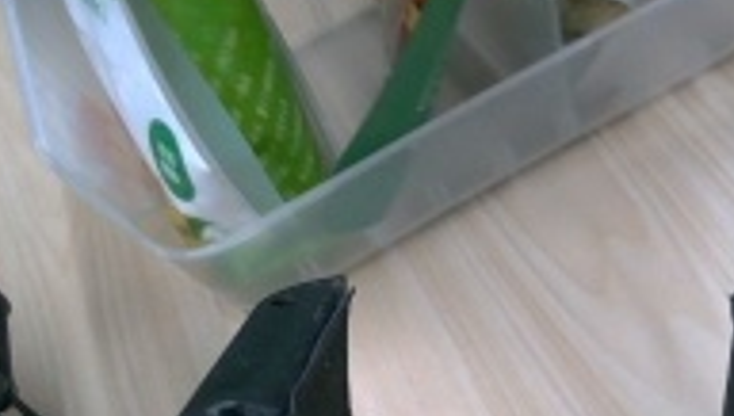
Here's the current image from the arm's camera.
Q1. Camera-to-surface at (655,192) range?
A1. 10.6 inches.

Q2. Camera-to-container seen at (414,181) range?
A2. 10.4 inches.

Q3. Camera-to-surface at (410,391) range?
A3. 10.1 inches.

